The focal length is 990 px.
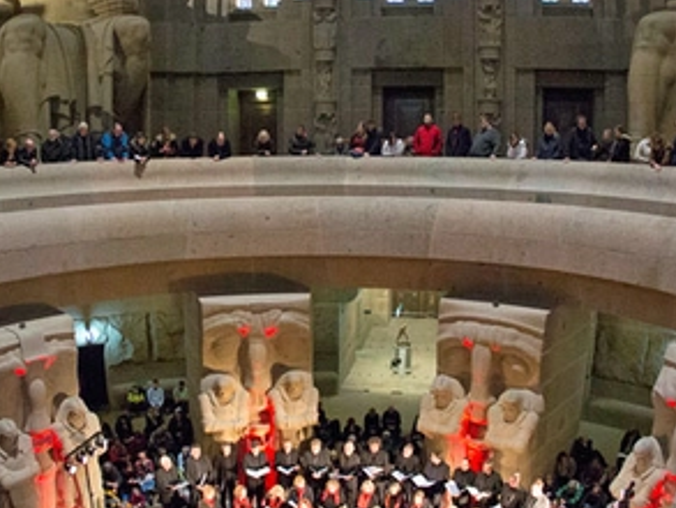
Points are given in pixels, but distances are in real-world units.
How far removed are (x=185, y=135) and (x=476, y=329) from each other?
24.8ft

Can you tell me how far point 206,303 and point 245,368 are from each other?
3.32 feet

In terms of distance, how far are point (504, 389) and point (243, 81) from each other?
321 inches

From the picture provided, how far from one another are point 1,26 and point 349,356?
26.9 feet

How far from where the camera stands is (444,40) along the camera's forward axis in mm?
17412

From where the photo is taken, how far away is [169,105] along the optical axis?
17.7m

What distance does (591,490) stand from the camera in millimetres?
12399

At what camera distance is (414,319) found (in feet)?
61.2

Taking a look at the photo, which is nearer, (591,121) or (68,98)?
(68,98)

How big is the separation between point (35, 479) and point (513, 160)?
7.29m

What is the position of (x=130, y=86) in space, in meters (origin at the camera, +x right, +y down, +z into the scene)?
(-3.29, -2.65, 15.44)

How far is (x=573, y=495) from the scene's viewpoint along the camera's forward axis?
12.4m

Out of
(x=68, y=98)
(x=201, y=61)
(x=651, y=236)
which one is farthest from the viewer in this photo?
(x=201, y=61)

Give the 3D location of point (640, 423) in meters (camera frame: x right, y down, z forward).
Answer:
(4.61, 2.56, 15.77)

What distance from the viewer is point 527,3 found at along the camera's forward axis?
17362 millimetres

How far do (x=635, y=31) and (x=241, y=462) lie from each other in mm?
9201

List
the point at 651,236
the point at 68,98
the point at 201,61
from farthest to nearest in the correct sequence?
the point at 201,61 → the point at 68,98 → the point at 651,236

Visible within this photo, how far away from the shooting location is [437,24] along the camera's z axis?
57.0 feet

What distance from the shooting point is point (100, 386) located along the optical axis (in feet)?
49.7

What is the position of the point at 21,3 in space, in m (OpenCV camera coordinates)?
(-5.26, -4.15, 15.96)

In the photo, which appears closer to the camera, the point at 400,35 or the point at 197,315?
the point at 197,315

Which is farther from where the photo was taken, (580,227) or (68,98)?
(68,98)

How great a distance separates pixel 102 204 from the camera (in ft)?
42.1
